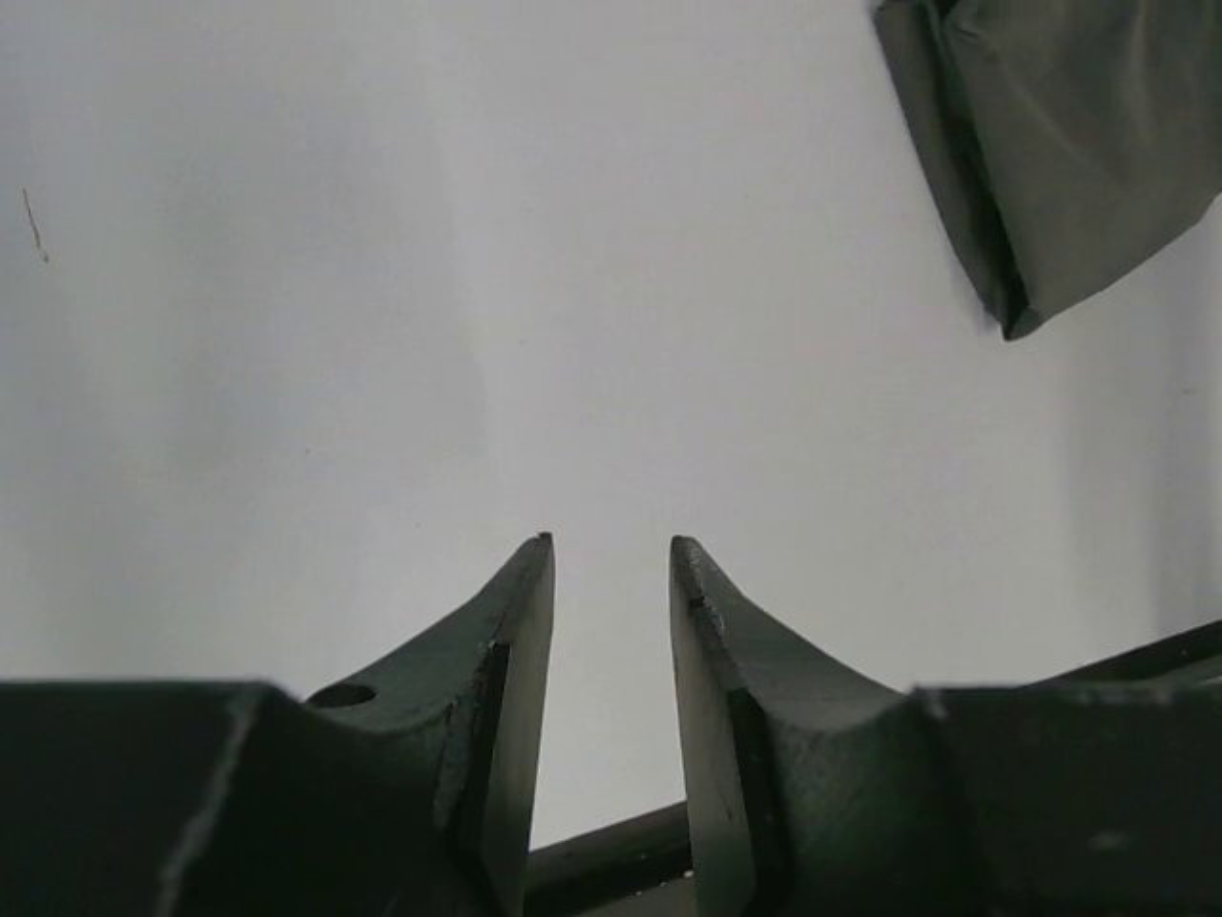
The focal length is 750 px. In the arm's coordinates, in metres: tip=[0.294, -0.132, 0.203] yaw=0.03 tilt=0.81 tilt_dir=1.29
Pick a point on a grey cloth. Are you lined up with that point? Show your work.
Grey cloth: at (1062, 115)
Going straight down, the gripper lands at: (482, 457)
Gap right in the image ≈ 0.302 m
Gap up in the image ≈ 0.168 m
Image right, in the arm's axes = (cos(yaw), sin(yaw)) = (cos(0.03), sin(0.03)) = (1.000, 0.030)
Image up, in the arm's axes = (-sin(yaw), cos(yaw)) = (-0.030, 1.000)
Move = gap right × image right + gap up × image up = 0.302 × (1.000, 0.030) + 0.168 × (-0.030, 1.000) = (0.297, 0.177) m
New position = tip + move = (0.294, -0.132) + (0.297, 0.177) = (0.591, 0.045) m
Distance to move = √(0.297² + 0.177²) = 0.346 m
Lined up (within 0.02 m)? 0.346 ≥ 0.02, so no
